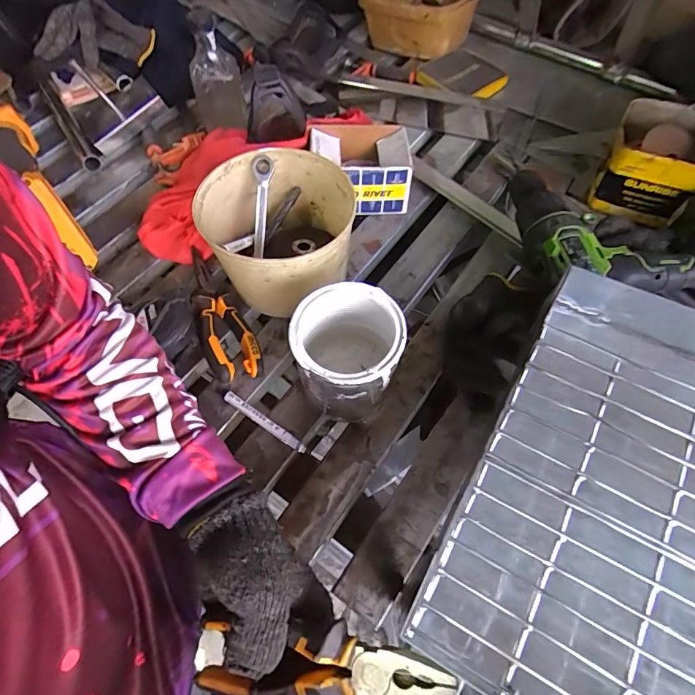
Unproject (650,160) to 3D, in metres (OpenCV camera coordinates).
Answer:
(0.334, -0.206, 0.473)

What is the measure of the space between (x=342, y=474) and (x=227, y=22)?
2.871ft

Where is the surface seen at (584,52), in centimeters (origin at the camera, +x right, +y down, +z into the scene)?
(37.0, -46.1, 67.1)

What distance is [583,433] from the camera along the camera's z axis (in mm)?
285

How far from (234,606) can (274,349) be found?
276 mm

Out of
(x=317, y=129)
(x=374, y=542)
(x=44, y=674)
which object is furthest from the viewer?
(x=317, y=129)

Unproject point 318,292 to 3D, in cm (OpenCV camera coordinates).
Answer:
(-2.6, -5.0, 39.3)

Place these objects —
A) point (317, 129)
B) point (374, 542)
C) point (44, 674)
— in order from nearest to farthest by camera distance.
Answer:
point (44, 674)
point (374, 542)
point (317, 129)

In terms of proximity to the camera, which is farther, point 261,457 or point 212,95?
point 212,95

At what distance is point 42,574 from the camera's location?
0.793 ft

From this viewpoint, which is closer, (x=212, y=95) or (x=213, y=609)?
(x=213, y=609)

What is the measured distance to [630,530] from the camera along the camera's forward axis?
0.848ft

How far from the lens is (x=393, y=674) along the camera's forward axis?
0.832 ft

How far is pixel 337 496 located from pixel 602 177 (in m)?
0.507

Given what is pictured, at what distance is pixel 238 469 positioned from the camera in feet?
1.106

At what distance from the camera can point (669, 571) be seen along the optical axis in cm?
24.8

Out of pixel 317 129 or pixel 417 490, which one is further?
pixel 317 129

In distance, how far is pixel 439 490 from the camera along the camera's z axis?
41.4 cm

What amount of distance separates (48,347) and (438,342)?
362mm

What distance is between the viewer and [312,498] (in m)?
0.414

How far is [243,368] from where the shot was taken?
47.2 cm

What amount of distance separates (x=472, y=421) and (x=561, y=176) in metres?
0.393

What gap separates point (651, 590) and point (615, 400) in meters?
0.114
